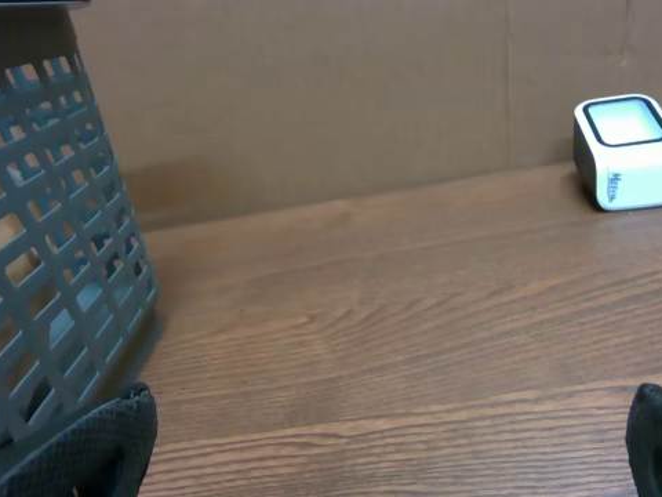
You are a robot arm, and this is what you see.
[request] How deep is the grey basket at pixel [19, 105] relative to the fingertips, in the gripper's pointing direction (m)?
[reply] Approximately 0.202 m.
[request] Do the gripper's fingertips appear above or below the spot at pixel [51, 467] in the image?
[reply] Above.
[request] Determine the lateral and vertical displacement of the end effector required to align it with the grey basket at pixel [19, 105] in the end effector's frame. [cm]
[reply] 21.7 cm left and 3.4 cm up.
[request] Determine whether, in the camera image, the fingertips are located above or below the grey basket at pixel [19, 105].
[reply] Below.
